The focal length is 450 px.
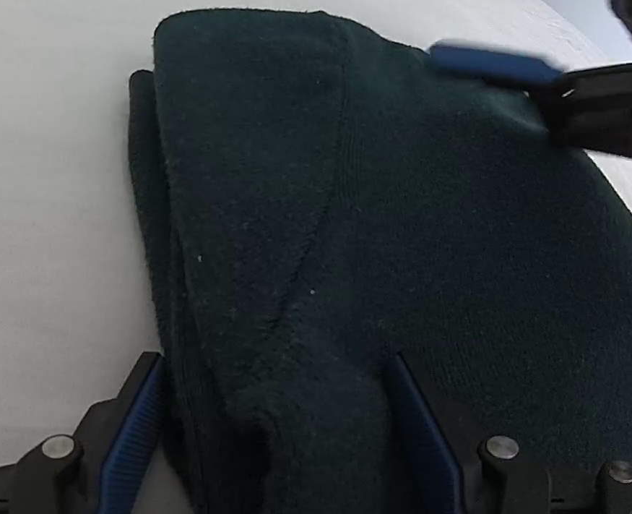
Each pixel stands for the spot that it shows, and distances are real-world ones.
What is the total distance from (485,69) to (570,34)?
0.94 metres

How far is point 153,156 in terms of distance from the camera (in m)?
0.15

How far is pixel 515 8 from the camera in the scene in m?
0.72

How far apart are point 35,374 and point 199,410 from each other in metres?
0.05

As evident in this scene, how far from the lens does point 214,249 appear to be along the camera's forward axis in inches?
4.44

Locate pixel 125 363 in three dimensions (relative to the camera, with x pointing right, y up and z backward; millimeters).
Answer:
(-52, -30, -112)

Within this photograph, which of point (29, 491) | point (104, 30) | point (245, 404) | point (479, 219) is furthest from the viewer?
point (104, 30)

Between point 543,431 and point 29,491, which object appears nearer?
point 29,491

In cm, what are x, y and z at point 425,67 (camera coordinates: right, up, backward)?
(5.7, 9.5, -20.8)

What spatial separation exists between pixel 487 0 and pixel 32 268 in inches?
31.64

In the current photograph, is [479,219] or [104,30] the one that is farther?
[104,30]

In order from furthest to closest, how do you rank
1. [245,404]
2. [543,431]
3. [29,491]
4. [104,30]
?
[104,30] → [543,431] → [245,404] → [29,491]

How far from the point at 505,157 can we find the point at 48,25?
0.821ft

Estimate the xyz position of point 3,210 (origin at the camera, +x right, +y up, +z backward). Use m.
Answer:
(-0.105, 0.016, -0.123)

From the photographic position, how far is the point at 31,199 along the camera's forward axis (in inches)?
5.14

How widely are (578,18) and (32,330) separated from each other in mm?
2605

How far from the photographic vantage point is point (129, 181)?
151 millimetres

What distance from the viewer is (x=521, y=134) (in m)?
0.19

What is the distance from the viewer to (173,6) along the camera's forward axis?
247 millimetres

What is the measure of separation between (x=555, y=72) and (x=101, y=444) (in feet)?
0.75

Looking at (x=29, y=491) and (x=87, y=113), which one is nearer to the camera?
(x=29, y=491)

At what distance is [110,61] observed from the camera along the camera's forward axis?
0.19 m

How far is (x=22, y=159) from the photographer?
13.8cm
